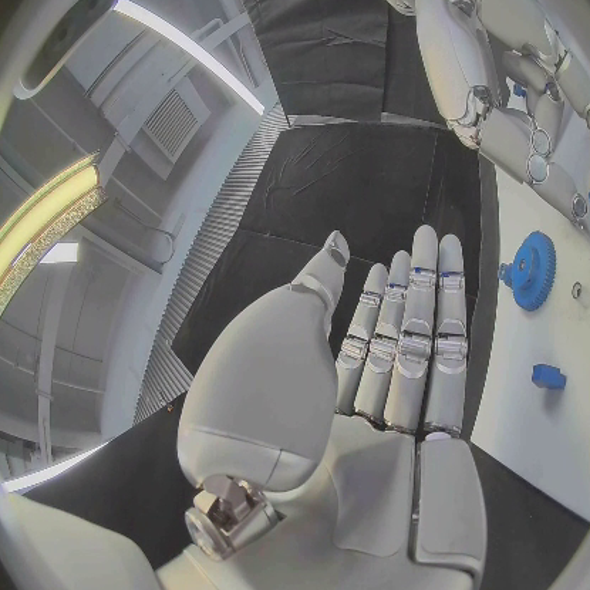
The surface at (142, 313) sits 5.6 feet from the camera.
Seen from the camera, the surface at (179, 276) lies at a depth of 5.4 feet.
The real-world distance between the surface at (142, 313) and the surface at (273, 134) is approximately 6.3 feet.
